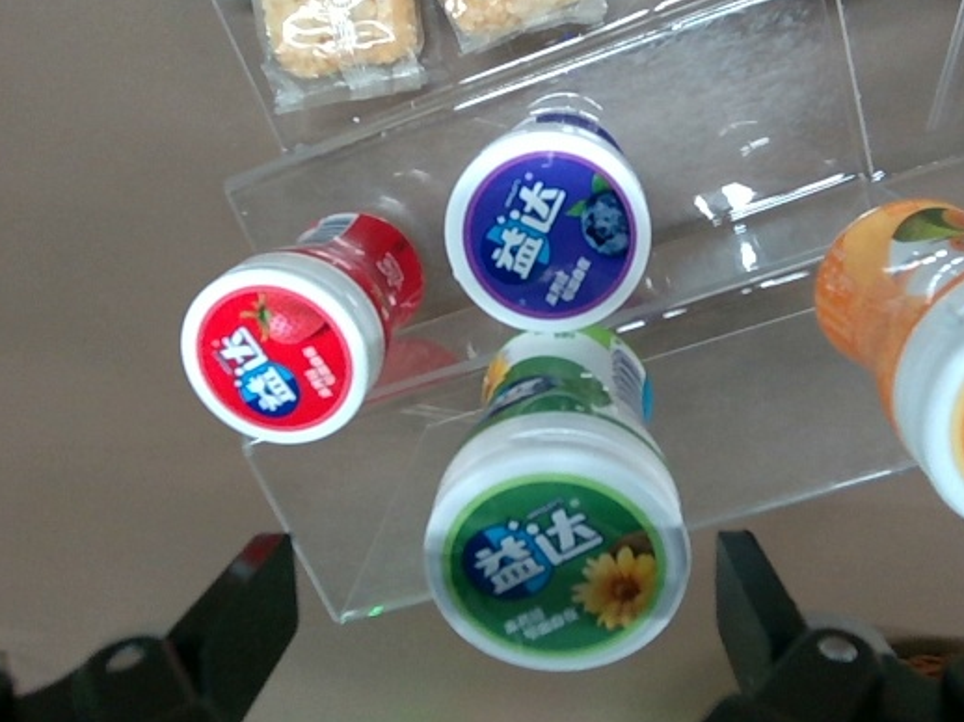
Would a coin placed midway between the red-lidded bottle at column 276, row 352 and the green gum be on the left of the green gum in the photo? Return JSON. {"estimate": "yes"}
To put the red-lidded bottle at column 276, row 352 dead centre, is aiming the camera a bit more to the left the correct fix? Return JSON. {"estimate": "yes"}
Which side of the photo, bottom or top, should a crop start from so that the green gum disappears before the red-lidded bottle at column 276, row 352? Return JSON. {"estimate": "bottom"}
